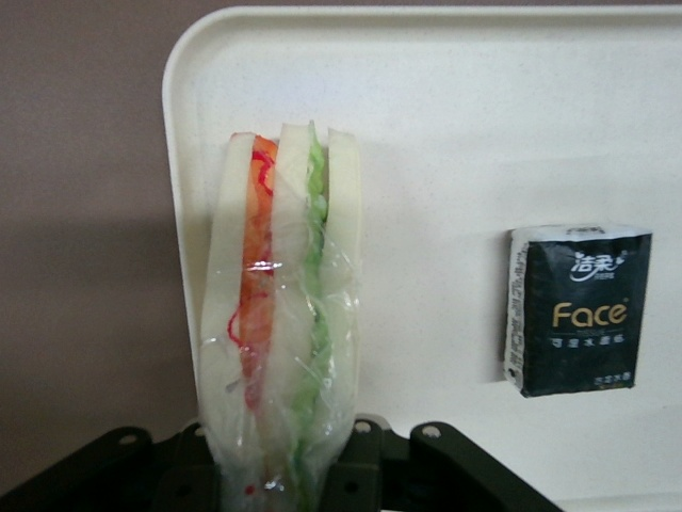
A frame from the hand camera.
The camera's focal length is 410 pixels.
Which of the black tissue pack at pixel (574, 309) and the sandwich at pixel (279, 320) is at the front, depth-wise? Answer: The sandwich.
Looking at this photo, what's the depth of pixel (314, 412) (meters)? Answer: ~0.104 m.
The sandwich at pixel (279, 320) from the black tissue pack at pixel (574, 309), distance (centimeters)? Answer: ~13.1 cm.
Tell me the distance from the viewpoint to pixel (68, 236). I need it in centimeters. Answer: ~18.4 cm.
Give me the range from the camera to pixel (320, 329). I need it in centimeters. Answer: ~11.1 cm.
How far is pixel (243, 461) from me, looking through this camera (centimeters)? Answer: ~10.0 cm.
